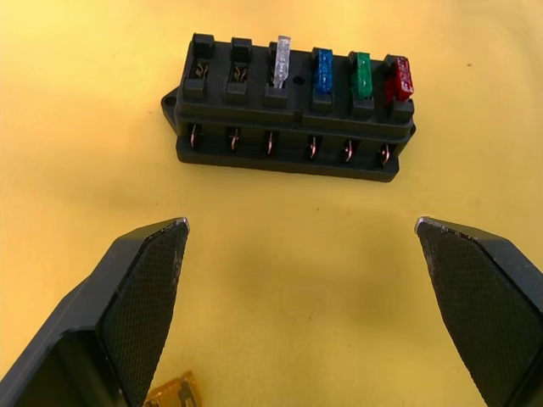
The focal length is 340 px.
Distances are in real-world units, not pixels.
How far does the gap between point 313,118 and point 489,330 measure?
0.272 feet

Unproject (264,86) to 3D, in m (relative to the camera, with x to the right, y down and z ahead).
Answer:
(-0.003, -0.043, 0.127)

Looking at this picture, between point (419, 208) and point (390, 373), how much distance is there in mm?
66

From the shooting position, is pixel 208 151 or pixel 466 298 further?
pixel 208 151

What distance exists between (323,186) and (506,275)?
0.082 metres

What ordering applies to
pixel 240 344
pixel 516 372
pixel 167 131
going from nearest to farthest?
pixel 516 372
pixel 240 344
pixel 167 131

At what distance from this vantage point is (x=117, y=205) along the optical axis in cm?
12.7

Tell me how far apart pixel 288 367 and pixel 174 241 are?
5.6cm

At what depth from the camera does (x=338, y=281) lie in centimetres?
12.0

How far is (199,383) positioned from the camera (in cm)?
10.4

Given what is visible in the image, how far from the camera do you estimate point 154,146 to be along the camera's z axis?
14.1cm

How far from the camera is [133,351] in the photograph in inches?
2.59

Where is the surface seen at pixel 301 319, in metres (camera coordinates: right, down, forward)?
(0.010, 0.040, 0.114)

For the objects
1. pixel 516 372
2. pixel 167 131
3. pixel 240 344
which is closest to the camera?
pixel 516 372

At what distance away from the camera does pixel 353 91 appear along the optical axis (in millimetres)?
125

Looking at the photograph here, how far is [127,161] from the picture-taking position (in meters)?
0.137

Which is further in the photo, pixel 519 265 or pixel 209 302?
pixel 209 302

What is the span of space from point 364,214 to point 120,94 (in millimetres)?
119

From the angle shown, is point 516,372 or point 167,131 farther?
point 167,131

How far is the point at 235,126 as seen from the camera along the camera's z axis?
12.5cm

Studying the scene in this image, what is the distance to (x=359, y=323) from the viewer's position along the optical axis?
113 millimetres

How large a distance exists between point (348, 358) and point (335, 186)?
0.066 meters

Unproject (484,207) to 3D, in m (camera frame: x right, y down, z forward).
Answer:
(0.089, 0.003, 0.140)
